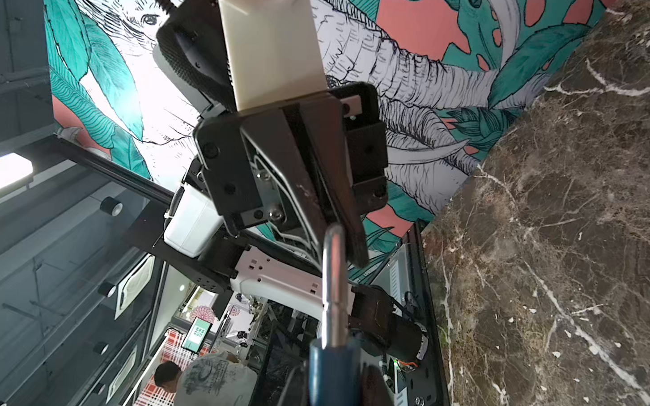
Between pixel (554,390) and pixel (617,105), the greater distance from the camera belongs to pixel (617,105).
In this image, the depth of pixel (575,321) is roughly 300 millimetres.
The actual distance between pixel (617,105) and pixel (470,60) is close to 260 millimetres.
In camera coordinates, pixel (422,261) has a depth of 644 millimetres.
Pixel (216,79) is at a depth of 208 millimetres.
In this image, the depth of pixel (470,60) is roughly 568 millimetres.
